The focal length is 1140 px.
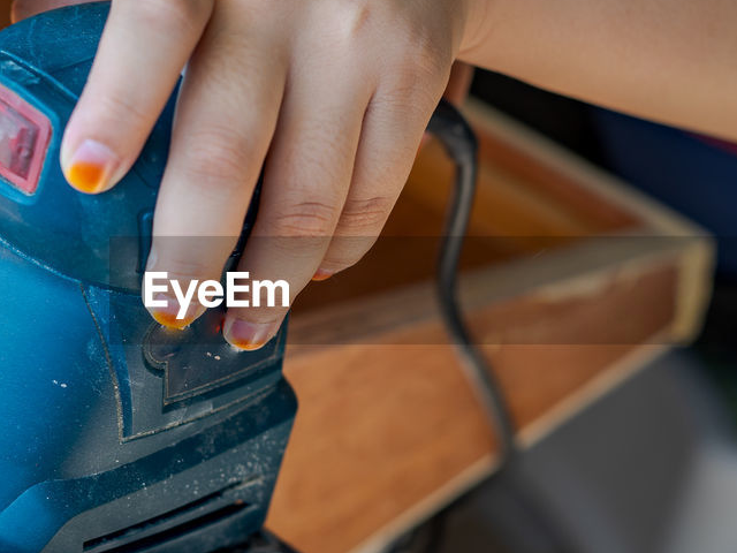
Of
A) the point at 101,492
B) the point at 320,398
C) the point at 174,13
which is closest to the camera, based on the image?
the point at 174,13

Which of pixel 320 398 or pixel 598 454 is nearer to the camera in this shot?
pixel 320 398

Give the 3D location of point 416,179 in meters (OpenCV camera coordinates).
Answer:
(0.04, -0.08, 0.94)

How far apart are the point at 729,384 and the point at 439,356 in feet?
1.53

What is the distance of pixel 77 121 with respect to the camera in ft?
1.01

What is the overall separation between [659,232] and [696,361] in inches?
9.4

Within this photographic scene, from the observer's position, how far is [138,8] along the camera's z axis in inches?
12.3

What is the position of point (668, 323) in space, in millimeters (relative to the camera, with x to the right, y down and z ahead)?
(230, 36, 883)

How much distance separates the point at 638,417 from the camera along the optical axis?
1.13 meters

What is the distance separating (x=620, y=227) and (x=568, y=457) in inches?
17.0

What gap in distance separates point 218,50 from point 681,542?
0.89 m

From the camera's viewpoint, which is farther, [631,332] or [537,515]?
[537,515]

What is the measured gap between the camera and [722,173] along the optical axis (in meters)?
0.98

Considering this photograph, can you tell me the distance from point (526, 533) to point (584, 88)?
2.83 feet

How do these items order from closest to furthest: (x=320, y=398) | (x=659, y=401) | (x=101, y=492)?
(x=101, y=492)
(x=320, y=398)
(x=659, y=401)

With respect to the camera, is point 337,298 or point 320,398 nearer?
point 320,398

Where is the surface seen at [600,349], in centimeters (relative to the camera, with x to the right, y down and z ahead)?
(17, 5, 82)

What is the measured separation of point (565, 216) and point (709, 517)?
340mm

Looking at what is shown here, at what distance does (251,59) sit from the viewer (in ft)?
1.07

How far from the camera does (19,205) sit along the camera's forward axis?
0.33 meters

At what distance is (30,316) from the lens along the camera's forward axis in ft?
1.17

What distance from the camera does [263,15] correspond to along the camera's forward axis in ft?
1.09

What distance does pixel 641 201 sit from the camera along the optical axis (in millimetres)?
908
